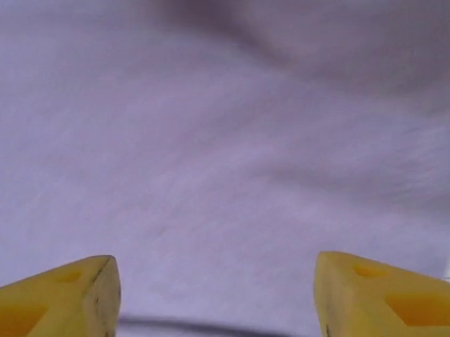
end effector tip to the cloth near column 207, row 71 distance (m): 0.077
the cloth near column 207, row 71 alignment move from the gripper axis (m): 0.002 left, 0.022 up
